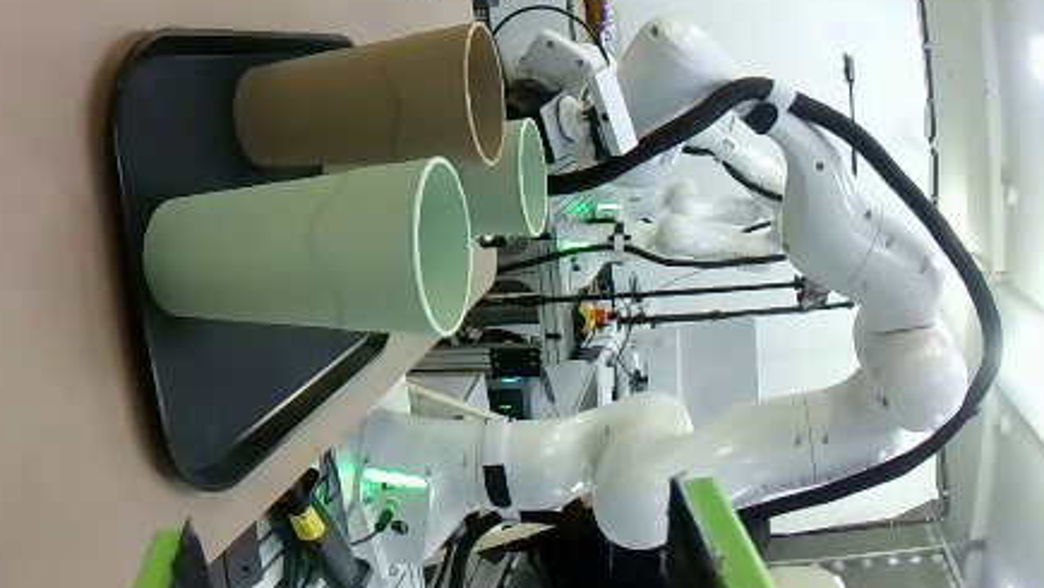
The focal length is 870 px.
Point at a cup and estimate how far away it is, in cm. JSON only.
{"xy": [363, 248], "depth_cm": 38.4}
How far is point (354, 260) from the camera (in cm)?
38.6
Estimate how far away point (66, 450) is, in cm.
36.9
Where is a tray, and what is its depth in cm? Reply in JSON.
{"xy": [231, 390], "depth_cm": 52.3}
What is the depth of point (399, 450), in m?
0.993
